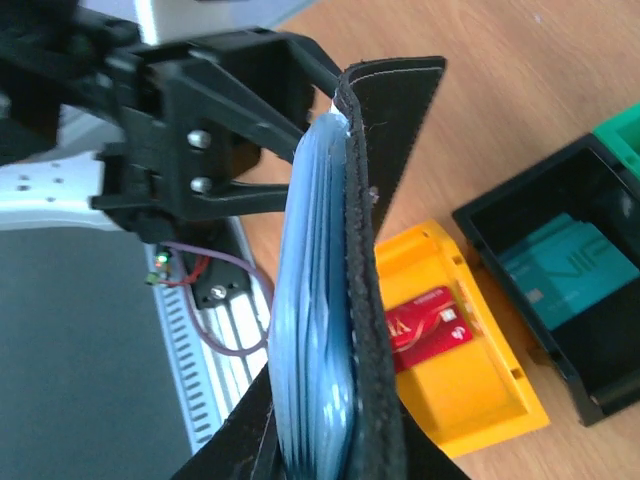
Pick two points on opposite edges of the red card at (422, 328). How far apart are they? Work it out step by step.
Actual span ≈ 5.1 cm
Endpoints: (410, 301), (434, 354)
Span in pixels = sqrt((434 - 410)^2 + (354 - 301)^2) = 58 px
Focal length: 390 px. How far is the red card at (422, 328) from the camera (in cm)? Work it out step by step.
Depth = focal length * actual span / span in pixels = 390 * 5.1 / 58 = 34.3 cm
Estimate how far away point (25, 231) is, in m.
0.59
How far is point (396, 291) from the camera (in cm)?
38.3
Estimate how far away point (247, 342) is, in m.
0.42
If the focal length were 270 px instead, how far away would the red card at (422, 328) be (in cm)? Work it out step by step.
Depth = focal length * actual span / span in pixels = 270 * 5.1 / 58 = 23.7 cm
